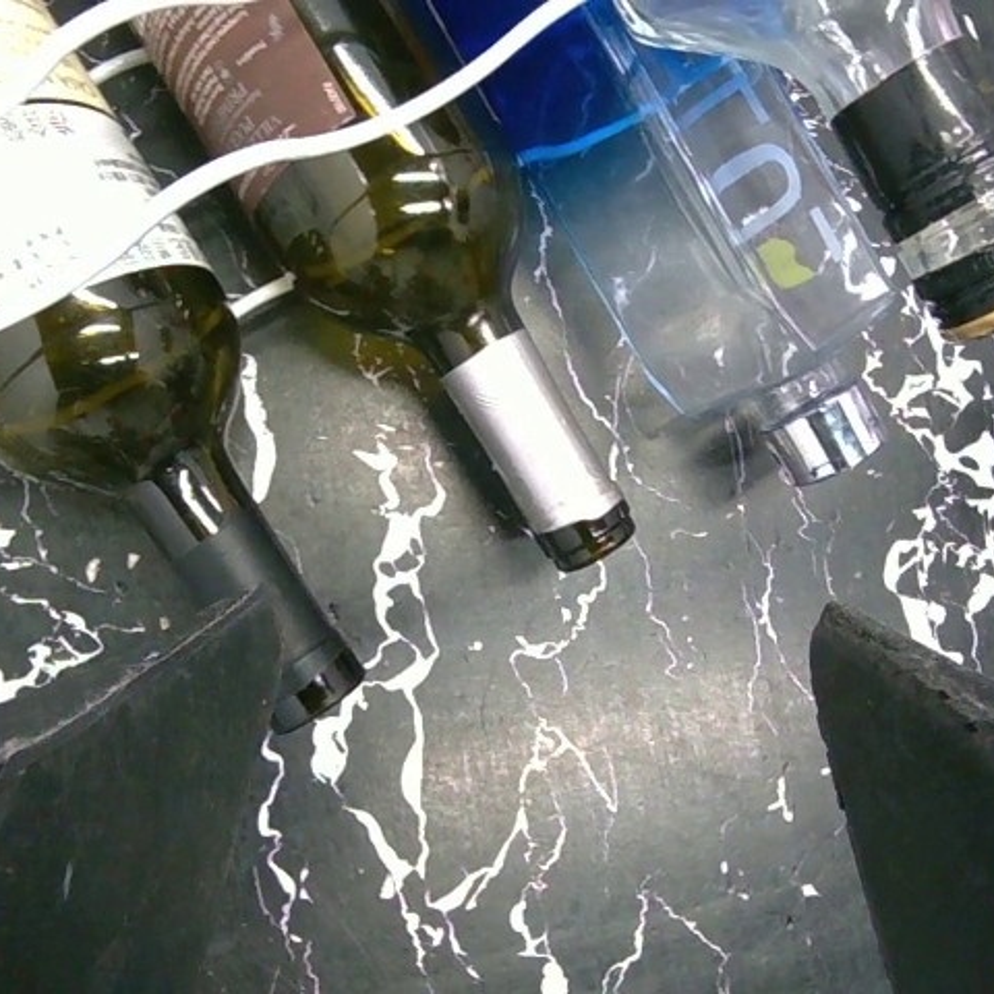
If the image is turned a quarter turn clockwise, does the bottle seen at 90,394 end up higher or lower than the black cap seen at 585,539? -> higher
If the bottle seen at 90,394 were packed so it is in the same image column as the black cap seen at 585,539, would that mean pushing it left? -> no
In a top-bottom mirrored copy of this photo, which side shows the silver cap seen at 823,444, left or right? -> right
